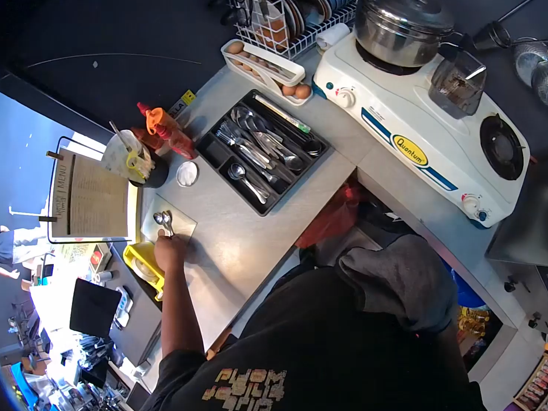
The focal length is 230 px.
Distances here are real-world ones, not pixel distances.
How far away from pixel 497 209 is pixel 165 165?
3.307 ft

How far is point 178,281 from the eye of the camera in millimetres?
478

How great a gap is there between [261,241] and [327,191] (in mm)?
221

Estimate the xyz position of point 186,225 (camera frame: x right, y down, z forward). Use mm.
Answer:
(-267, 56, 651)

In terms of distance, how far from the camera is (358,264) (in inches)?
12.40

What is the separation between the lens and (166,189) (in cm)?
67.3

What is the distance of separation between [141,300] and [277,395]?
1.866ft

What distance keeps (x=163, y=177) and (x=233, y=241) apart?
0.311 meters

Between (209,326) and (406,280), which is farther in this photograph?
(209,326)

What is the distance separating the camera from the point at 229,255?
2.042ft

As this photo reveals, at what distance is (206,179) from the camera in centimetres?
64.8

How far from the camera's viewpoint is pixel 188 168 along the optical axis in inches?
26.14

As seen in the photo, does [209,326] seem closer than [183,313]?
No

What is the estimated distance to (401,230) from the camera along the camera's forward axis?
129.7 cm

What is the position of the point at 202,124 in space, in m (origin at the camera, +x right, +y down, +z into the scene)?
(-0.240, -0.259, 0.685)

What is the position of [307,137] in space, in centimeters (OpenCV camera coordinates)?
(8.5, -18.2, 58.1)

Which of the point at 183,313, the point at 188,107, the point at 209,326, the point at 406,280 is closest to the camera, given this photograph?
the point at 406,280

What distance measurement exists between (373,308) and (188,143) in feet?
1.953

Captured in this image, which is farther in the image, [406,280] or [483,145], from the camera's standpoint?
[483,145]

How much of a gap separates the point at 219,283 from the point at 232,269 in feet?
0.199

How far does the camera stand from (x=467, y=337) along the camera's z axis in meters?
0.913

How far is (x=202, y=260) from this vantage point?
637 millimetres

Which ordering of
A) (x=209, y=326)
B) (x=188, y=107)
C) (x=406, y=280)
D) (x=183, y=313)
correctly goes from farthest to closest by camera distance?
(x=188, y=107)
(x=209, y=326)
(x=183, y=313)
(x=406, y=280)
